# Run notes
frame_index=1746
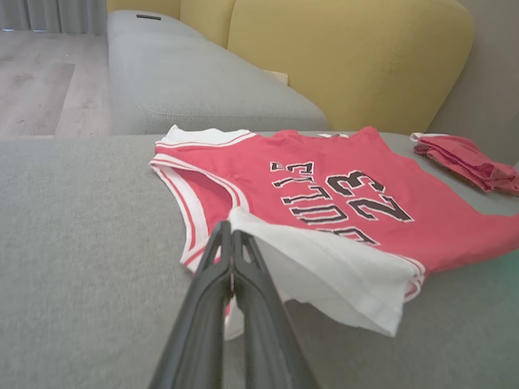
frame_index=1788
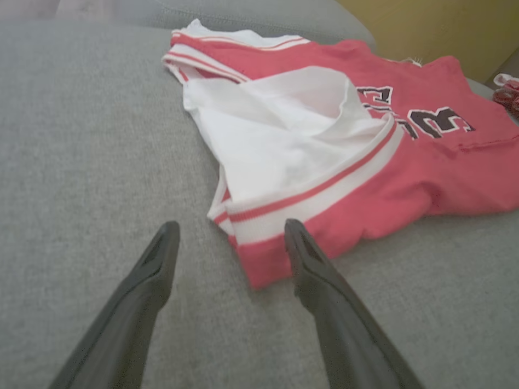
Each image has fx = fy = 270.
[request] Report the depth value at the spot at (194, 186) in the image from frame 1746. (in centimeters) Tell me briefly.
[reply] The camera is 28.7 centimeters from the spot at (194, 186) in the image from frame 1746.
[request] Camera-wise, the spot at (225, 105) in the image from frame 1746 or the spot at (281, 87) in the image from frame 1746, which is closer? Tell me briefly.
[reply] It's the spot at (225, 105) in the image from frame 1746.
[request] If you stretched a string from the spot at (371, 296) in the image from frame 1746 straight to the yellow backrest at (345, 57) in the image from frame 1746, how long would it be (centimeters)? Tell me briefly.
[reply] The distance is about 82.6 centimeters.
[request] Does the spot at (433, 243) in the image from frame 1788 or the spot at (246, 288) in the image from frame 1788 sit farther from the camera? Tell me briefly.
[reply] That's the spot at (433, 243) in the image from frame 1788.
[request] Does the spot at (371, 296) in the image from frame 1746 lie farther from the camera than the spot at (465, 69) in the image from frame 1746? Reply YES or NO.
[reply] NO
